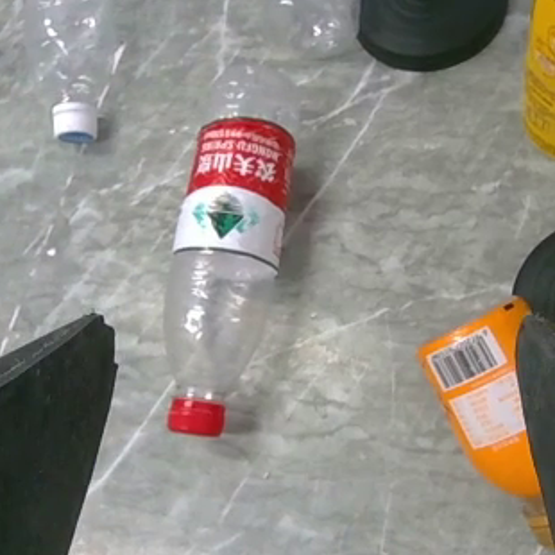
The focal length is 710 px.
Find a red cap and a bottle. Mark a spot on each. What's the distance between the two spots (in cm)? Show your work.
Red cap: at (201, 418), depth ≈ 38.8 cm
Bottle: at (231, 215), depth ≈ 40.6 cm
Difference in the image plane ≈ 11.3 cm
Depth difference = 40.6 − 38.8 = 1.8 cm
Distance = √(difference in the image plane² + depth difference²) = √(11.3² + 1.8²) = 11.4 cm
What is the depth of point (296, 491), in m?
0.405
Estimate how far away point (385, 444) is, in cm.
40.2
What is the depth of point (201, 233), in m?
0.403
